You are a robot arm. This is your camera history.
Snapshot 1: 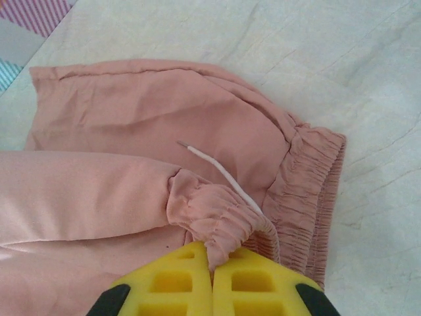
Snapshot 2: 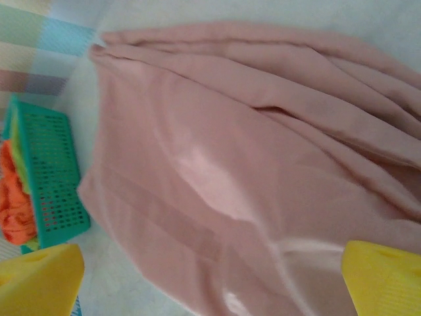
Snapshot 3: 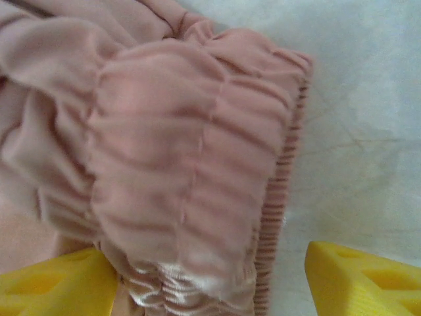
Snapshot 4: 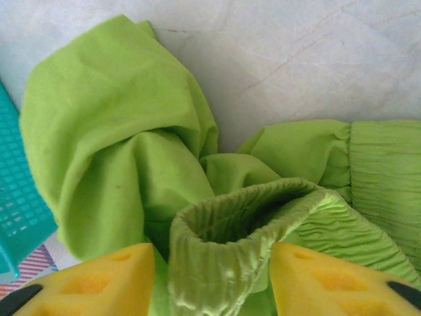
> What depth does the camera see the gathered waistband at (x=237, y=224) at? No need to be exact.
0.10 metres.
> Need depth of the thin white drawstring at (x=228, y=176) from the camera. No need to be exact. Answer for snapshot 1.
0.22 metres.
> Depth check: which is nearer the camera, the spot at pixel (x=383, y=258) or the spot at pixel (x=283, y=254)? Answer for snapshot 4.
The spot at pixel (x=283, y=254).
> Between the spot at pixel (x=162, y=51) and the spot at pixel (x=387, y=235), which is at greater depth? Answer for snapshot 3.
The spot at pixel (x=387, y=235).
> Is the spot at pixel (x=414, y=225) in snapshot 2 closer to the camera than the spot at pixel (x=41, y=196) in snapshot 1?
Yes.
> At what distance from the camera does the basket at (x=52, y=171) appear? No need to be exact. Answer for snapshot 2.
0.54 metres.
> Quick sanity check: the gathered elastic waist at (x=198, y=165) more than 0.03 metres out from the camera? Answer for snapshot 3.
Yes.
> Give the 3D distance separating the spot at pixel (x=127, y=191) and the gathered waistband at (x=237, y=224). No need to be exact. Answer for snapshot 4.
0.06 metres.
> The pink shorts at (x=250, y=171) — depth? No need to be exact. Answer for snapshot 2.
0.19 metres.
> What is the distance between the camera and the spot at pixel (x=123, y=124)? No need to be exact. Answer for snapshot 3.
0.06 metres.
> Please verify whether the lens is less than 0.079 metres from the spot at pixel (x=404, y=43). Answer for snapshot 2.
No.
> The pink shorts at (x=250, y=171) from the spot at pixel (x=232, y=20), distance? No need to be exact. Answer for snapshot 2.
0.15 metres.
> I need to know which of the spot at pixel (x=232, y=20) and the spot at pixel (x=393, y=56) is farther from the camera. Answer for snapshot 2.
The spot at pixel (x=232, y=20).
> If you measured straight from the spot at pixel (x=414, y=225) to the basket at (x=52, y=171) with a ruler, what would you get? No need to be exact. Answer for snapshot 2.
0.59 metres.
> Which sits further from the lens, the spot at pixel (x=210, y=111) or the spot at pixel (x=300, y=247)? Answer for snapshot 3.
The spot at pixel (x=300, y=247).
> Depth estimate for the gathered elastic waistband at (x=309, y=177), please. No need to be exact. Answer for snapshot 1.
0.21 metres.
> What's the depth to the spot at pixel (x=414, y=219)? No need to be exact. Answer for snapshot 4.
0.13 metres.
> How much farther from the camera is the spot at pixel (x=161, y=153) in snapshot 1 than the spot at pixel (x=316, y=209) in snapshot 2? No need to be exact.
0.11 metres.
